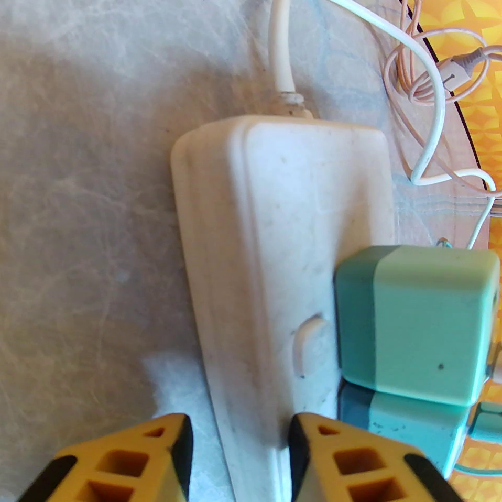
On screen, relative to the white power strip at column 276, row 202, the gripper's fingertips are lower.
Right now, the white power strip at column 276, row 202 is 0.059 m from the gripper tips.
